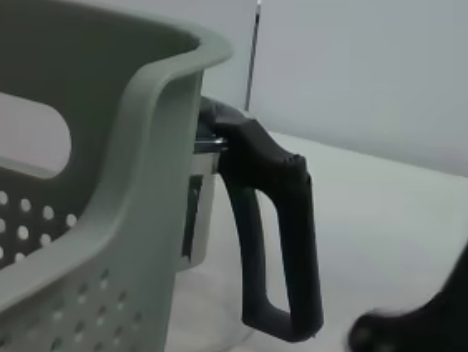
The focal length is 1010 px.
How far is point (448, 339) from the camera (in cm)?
31.1
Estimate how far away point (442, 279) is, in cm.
65.1
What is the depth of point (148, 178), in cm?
26.4
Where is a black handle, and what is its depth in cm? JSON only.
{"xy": [253, 165], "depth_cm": 48.0}
